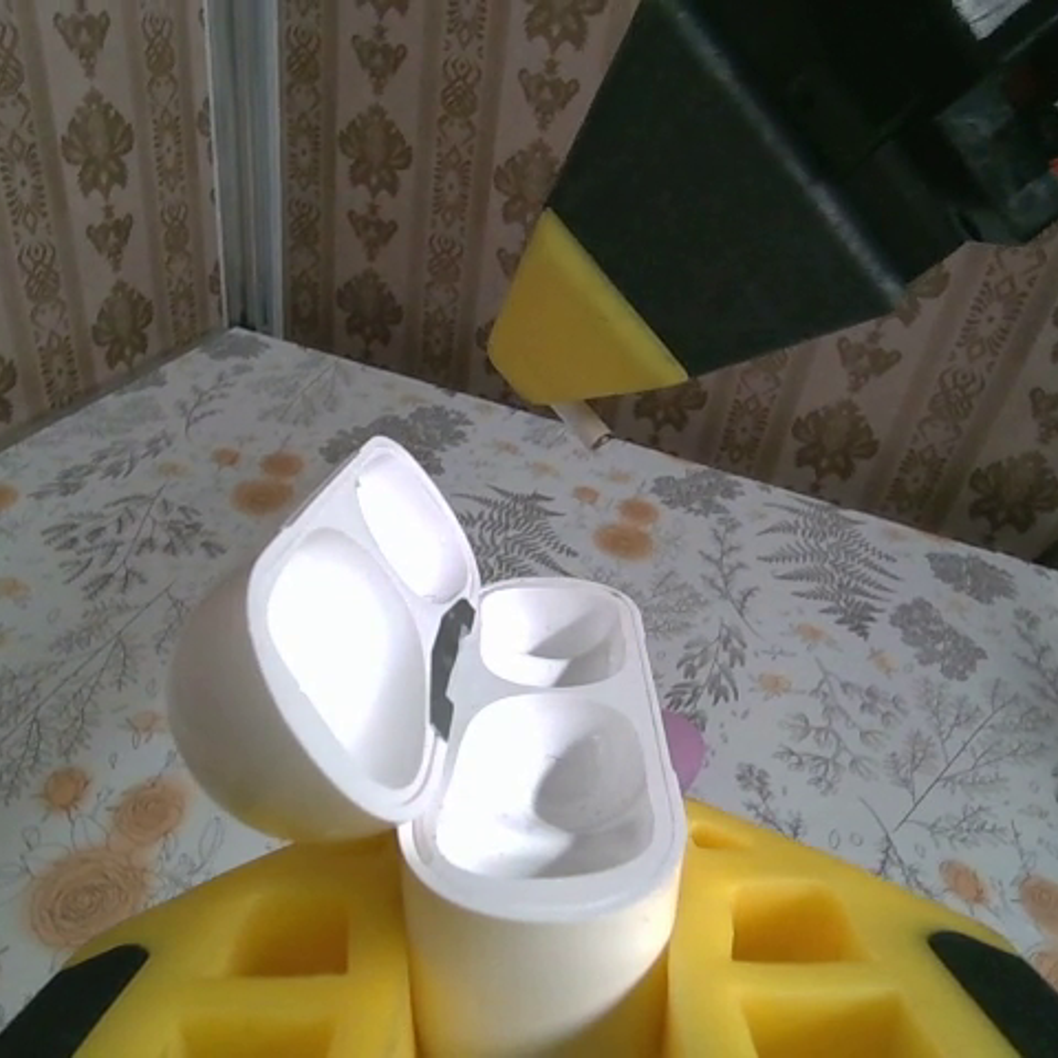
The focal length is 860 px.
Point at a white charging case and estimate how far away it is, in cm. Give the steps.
Location: (362, 693)
Opposite edges: (281, 534), (650, 969)
Span in pixels = sqrt((650 - 281)**2 + (969 - 534)**2) = 570 px
True span ~ 4.2 cm
Depth = focal length * true span / span in pixels = 860 * 4.2 / 570 = 6.3 cm
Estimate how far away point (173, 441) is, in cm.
59.9
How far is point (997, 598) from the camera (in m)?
0.58
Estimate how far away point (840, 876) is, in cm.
6.9
